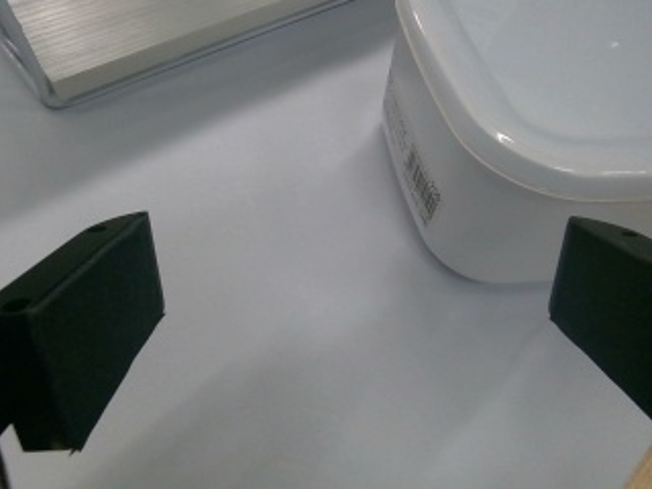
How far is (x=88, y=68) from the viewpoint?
18.4cm

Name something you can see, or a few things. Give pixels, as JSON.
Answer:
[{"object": "white tub", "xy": [587, 133]}]

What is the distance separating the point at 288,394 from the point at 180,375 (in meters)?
0.033

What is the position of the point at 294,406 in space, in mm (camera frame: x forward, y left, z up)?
(130, 9, -48)

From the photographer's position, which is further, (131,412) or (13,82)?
(13,82)

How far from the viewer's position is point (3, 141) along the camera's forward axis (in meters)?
0.177

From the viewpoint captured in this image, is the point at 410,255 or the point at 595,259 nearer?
the point at 595,259

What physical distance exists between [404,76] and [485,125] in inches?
2.26

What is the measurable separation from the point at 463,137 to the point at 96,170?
13.8 centimetres

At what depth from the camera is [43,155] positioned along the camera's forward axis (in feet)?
0.572

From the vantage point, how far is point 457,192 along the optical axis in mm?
135

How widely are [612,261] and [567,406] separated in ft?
0.251

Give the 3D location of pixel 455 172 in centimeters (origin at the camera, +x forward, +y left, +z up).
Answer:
(13.1, -3.8, 2.1)

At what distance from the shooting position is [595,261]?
8.4cm

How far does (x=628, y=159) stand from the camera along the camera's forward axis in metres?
0.108

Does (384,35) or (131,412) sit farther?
(384,35)

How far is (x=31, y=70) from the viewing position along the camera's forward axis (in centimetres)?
18.1

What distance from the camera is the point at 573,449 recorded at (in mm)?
130
